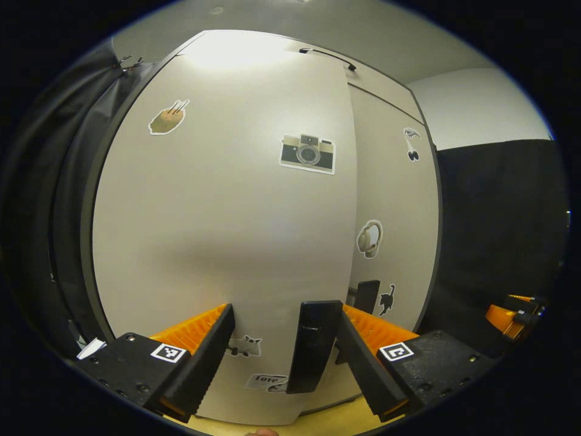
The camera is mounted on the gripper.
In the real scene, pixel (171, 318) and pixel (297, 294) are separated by 108 millimeters, point to point.
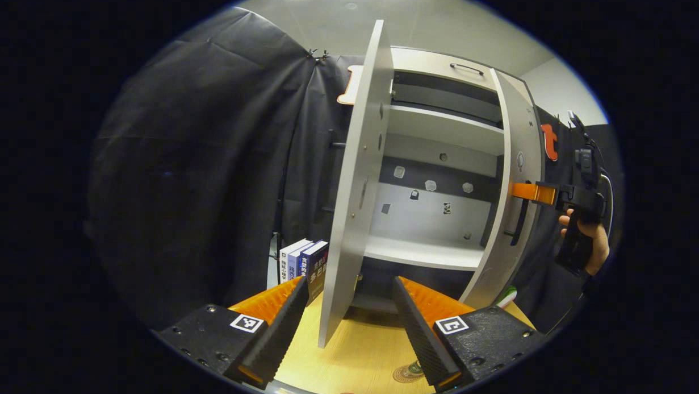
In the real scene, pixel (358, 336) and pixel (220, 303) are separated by 612 millimeters, point to point.
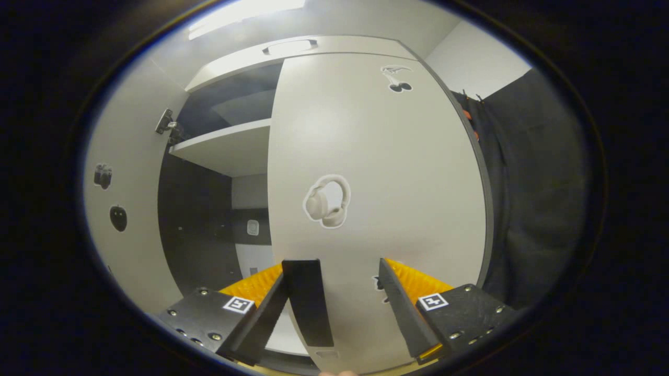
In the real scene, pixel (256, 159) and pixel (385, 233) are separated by 320 millimeters, point to point.
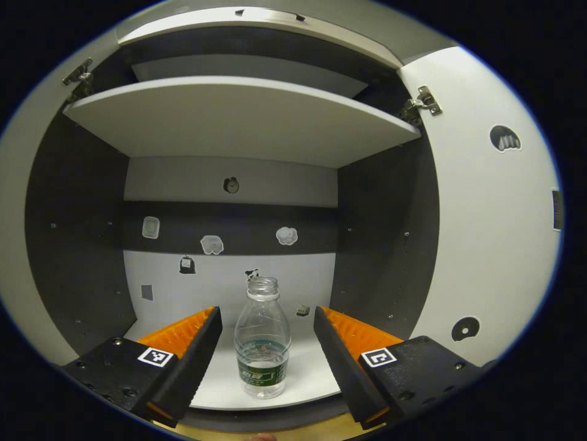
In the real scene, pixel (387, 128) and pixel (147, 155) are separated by 426 millimeters, point to point.
